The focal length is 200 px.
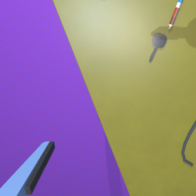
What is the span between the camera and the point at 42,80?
4.746ft

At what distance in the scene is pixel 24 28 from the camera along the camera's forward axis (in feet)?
4.269

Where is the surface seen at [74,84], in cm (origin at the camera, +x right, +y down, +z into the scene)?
(-15.5, -9.6, 141.7)

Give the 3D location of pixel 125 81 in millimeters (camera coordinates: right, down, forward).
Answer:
(56, -35, 406)

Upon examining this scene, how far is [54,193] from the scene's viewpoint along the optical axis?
194.1 centimetres

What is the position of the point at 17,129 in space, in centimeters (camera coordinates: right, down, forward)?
(-60.1, 23.2, 168.2)

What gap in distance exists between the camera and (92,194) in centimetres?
187.8

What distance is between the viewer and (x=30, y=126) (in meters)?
1.647

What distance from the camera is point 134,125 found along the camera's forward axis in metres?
0.451

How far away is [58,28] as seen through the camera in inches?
49.48

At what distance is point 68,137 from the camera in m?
1.635

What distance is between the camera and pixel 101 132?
1.561 meters
